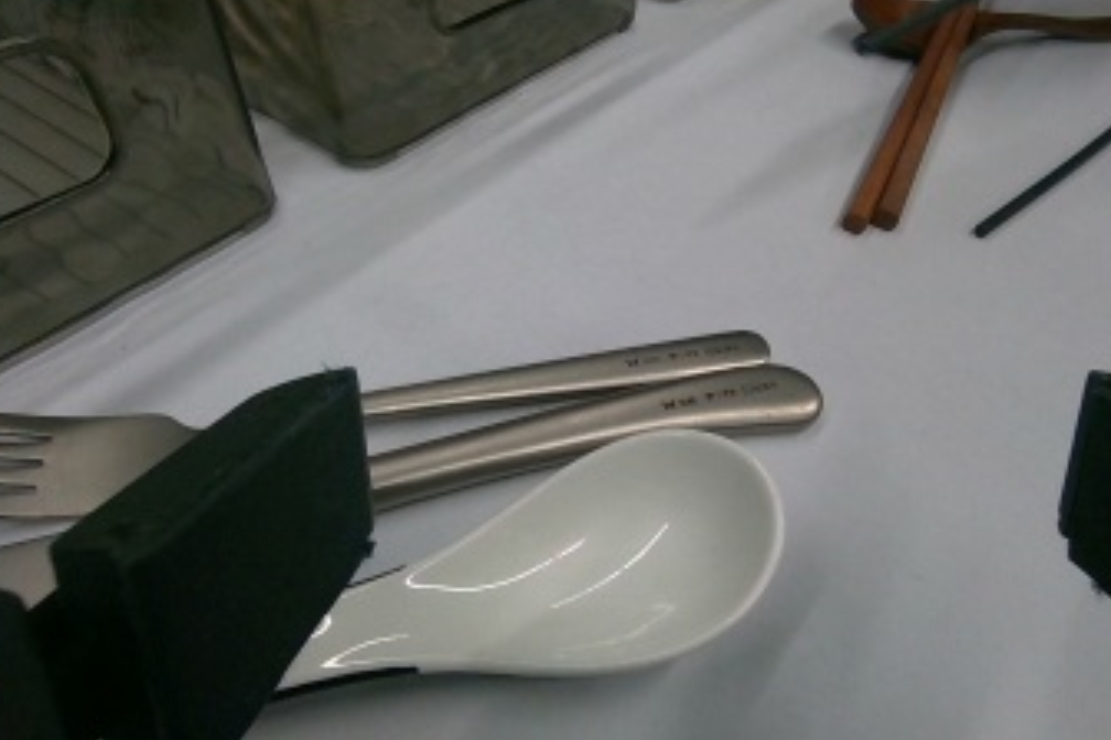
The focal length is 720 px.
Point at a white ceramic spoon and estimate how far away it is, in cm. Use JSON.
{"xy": [606, 576], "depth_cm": 13.2}
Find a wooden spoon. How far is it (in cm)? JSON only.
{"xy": [881, 8], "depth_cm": 30.3}
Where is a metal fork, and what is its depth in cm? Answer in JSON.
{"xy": [41, 467], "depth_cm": 14.0}
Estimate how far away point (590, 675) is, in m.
0.13
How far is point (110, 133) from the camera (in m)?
0.15
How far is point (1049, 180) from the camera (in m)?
0.26
